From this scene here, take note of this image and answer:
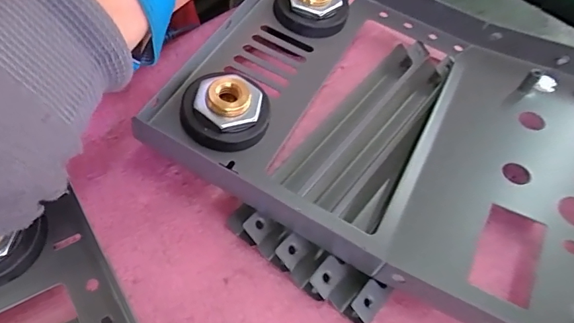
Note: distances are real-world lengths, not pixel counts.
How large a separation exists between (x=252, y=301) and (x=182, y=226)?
0.04 meters

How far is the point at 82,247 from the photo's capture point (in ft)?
0.48

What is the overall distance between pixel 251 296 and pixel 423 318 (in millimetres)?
65

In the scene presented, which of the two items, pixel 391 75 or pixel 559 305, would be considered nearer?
pixel 559 305

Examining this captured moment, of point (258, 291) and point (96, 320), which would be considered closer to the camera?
point (96, 320)

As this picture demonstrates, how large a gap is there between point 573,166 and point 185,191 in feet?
0.54

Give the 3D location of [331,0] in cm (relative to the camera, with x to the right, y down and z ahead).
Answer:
(2.1, -8.2, 23.8)

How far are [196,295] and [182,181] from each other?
0.05 m

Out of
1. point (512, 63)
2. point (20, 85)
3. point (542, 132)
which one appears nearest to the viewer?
point (20, 85)

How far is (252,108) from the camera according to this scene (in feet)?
0.61

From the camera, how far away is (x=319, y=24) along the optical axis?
0.23m

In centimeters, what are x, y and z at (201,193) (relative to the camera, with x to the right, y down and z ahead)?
(-3.8, 1.4, 18.8)

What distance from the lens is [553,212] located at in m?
0.20

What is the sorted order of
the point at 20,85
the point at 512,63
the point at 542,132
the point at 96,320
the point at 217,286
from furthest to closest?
1. the point at 512,63
2. the point at 542,132
3. the point at 217,286
4. the point at 96,320
5. the point at 20,85

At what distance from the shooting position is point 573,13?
1.047 ft

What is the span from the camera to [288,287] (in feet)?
0.56

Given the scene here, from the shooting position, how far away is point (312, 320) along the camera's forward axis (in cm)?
16.7

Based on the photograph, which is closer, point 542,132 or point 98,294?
point 98,294

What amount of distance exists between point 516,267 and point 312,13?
0.485 ft

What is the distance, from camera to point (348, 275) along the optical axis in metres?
0.17

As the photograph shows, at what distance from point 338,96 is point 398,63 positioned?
0.04m

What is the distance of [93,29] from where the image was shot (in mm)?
134

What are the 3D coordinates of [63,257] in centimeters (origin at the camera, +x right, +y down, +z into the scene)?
(-8.0, 3.4, 14.6)
